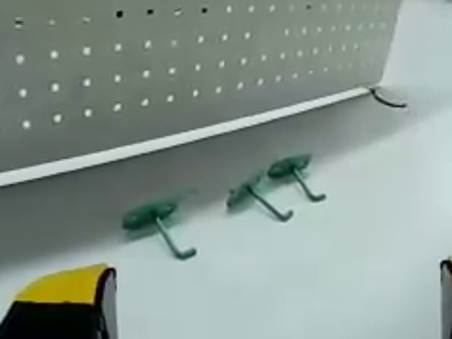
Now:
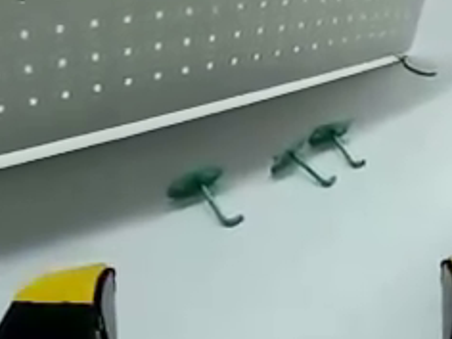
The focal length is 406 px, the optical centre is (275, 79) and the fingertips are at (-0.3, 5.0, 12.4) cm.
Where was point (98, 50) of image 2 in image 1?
[60, 81]
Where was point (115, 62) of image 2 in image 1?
[77, 92]
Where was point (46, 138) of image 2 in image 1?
[9, 166]
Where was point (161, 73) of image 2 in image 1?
[122, 105]
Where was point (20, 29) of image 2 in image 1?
out of view
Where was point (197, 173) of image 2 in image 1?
[153, 206]
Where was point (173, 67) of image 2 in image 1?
[134, 99]
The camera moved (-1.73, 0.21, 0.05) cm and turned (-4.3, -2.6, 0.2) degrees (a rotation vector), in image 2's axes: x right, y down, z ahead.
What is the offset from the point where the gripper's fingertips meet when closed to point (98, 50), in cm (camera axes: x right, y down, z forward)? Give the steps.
Match in image 1: (60, 81)
Lens distortion: too large to triangulate
Depth by eye ≈ 27.6 cm
Right of the camera ≈ -12.9 cm
Down from the camera ≈ -2.1 cm
Offset = (right, down, depth) - fingertips = (-12.9, -2.1, 27.6) - (-0.3, 5.0, 12.4) = (-12.6, -7.1, 15.2) cm
Between the fingers? no
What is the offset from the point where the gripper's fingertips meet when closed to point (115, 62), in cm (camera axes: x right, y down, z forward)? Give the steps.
Match in image 1: (77, 92)
Lens distortion: too large to triangulate
Depth by eye ≈ 29.0 cm
Right of the camera ≈ -12.0 cm
Down from the camera ≈ -1.3 cm
Offset = (right, down, depth) - fingertips = (-12.0, -1.3, 29.0) - (-0.3, 5.0, 12.4) = (-11.7, -6.3, 16.6) cm
Between the fingers? no
